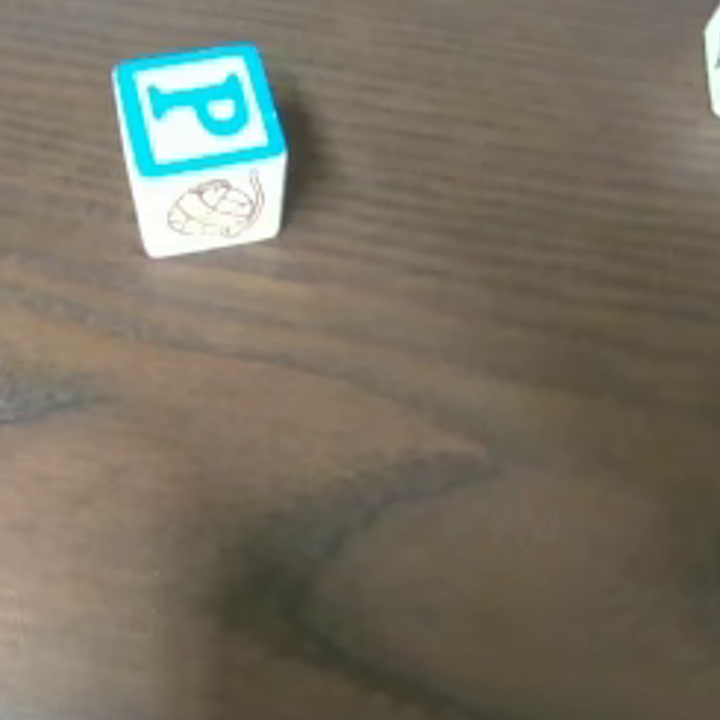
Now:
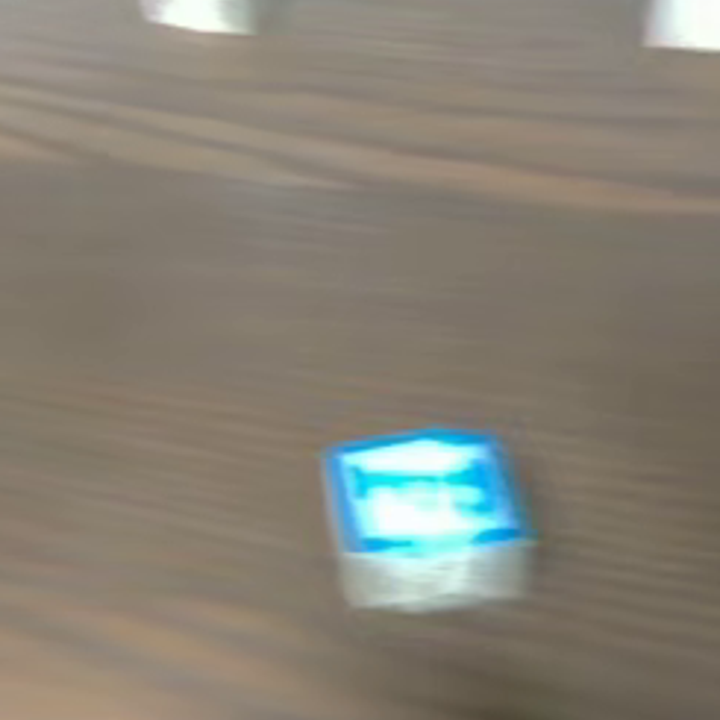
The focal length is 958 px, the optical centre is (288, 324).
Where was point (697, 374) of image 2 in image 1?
[499, 16]
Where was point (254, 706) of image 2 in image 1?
out of view
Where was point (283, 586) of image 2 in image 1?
[29, 233]
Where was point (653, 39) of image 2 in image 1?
out of view
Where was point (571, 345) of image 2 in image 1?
out of view
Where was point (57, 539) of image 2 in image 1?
out of view
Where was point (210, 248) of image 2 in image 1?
out of view
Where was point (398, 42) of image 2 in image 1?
out of view
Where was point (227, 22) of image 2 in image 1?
out of view
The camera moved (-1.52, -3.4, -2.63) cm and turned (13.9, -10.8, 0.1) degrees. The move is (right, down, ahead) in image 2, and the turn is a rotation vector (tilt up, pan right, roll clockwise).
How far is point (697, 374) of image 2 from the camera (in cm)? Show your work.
Match in image 1: (499, 16)
Lens distortion: small
Without the rotation = (499, 16) rotated by (-13.9, 10.8, -0.1) degrees = (684, 248)
Shift in y = 248 - 374 = -126 px
Pixels from centre = 248 - 324 = -76 px
Depth = (focal length × move down - pixels from centre × move ahead) / shift = (958 × (-3.4) - (-76) × (-2.63)) / (-126) = (-3257.2 - 199.88) / (-126) = -3457.08 / (-126) = 27.4 cm
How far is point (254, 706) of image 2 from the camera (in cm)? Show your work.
Match in image 1: out of view, so can't triangulate
Depth ≈ 22.0 cm
